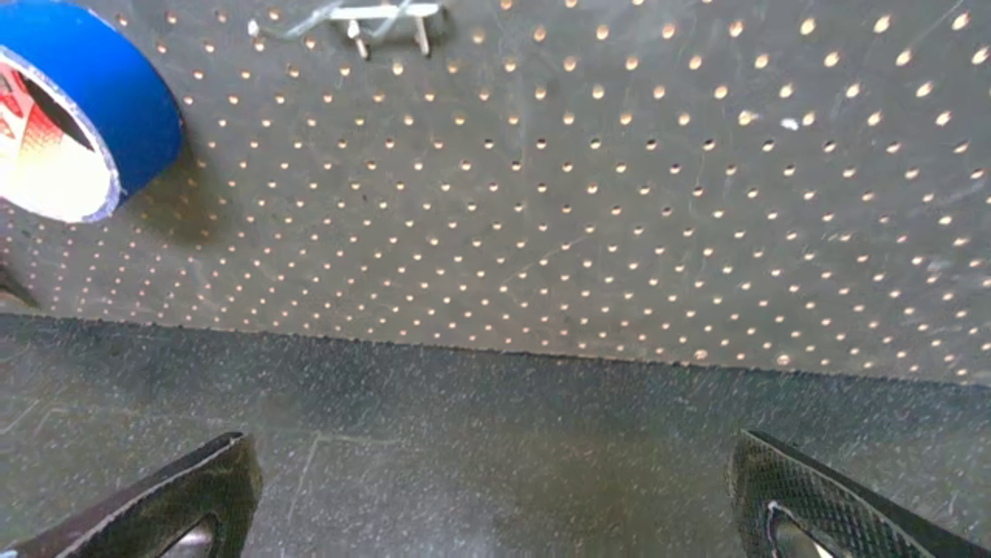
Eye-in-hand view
In the tool frame, the up-or-down offset from the tool line to the blue tape roll is 5.9 cm up.
In the wrist camera view, aligning the jaws with the pegboard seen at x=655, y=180 takes a move of 7.6 cm to the right and 0.1 cm up.
To be in line with the blue tape roll, the fingertips should slide 18.2 cm to the left.
The remaining forward travel before the fingers are even with the pegboard is 16.9 cm.
